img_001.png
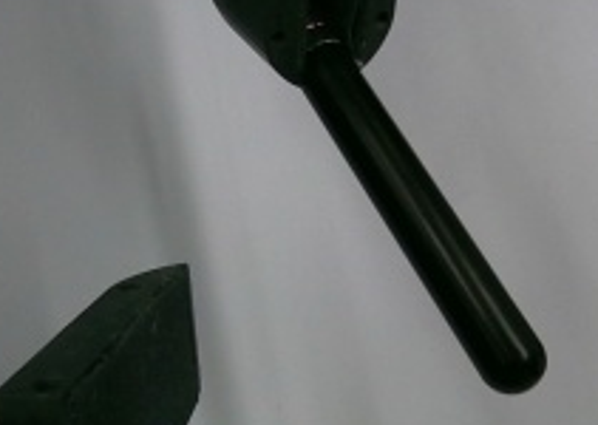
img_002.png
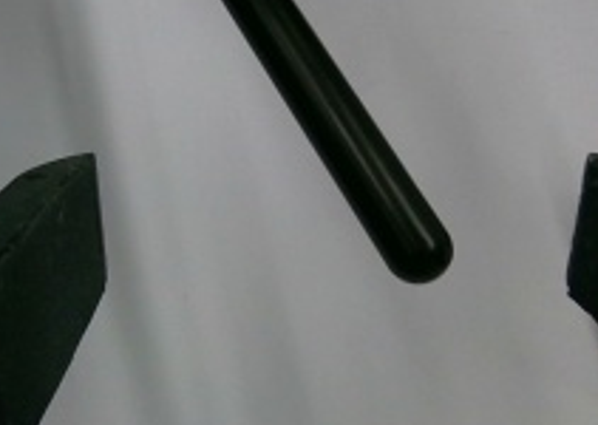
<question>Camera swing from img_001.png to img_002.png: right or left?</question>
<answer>Right</answer>
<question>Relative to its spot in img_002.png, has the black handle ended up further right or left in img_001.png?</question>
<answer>Right</answer>
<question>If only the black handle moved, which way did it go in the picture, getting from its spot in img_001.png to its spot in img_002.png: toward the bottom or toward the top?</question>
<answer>Toward the top</answer>
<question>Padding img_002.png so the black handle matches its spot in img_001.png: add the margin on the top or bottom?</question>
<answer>Top</answer>
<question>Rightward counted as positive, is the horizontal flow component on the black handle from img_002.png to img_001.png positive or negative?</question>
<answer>Positive</answer>
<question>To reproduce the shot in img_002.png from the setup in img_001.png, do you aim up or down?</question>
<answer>Down</answer>
